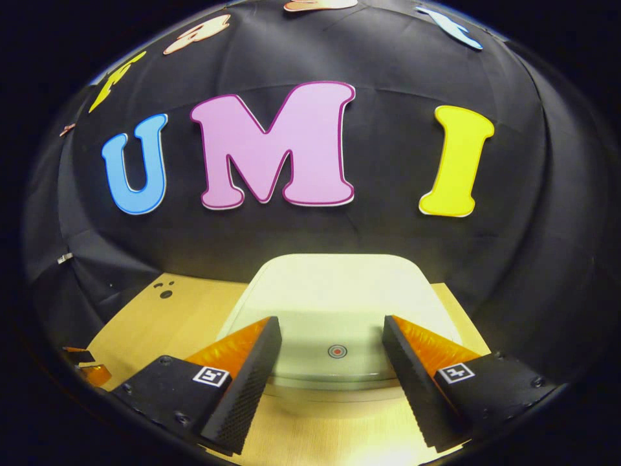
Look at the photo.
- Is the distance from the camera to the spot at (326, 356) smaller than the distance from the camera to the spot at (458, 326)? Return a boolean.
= True
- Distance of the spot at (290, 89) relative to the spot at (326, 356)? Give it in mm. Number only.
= 462
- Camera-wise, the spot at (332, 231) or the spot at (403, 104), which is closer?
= spot at (403, 104)
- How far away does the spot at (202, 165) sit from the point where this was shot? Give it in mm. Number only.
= 411
